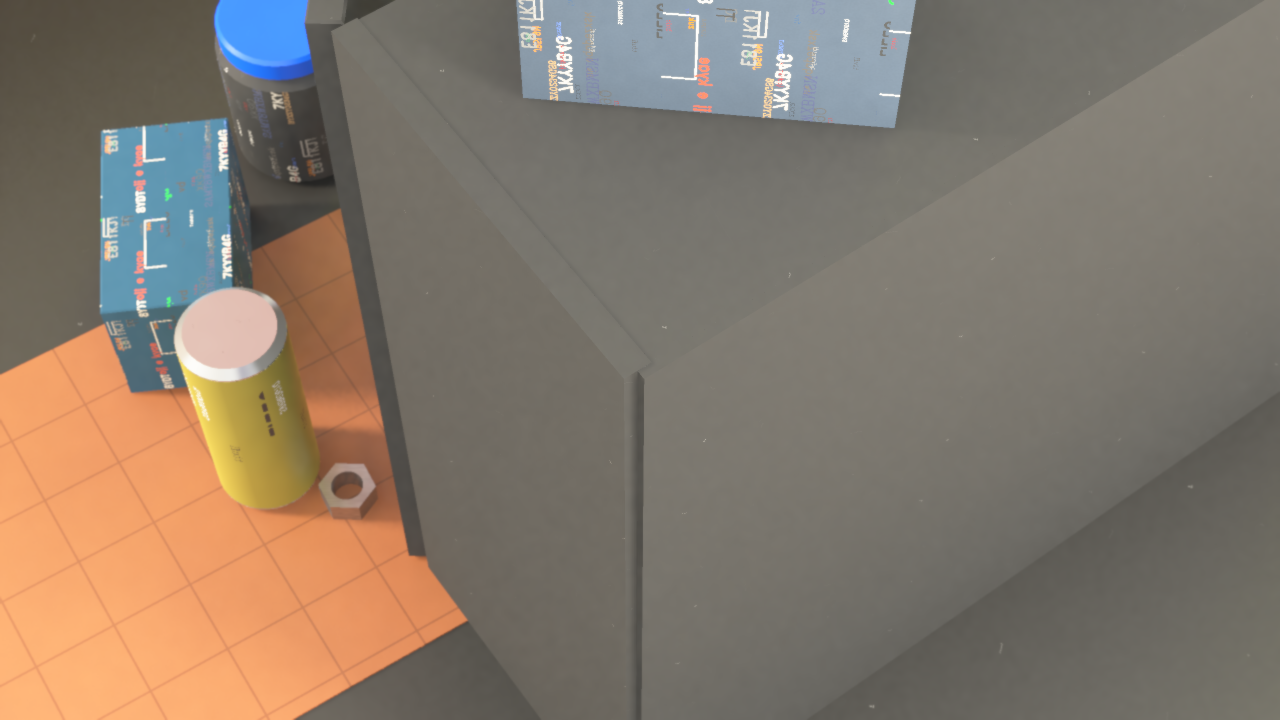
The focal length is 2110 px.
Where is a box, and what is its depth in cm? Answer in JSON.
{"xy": [167, 238], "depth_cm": 109.2}
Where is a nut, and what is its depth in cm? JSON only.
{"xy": [341, 479], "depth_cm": 109.8}
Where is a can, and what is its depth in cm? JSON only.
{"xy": [249, 396], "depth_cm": 100.0}
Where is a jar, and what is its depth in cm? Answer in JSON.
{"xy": [272, 87], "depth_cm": 113.7}
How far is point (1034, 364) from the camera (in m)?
0.87
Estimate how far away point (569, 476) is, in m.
0.77
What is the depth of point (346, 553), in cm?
108.3
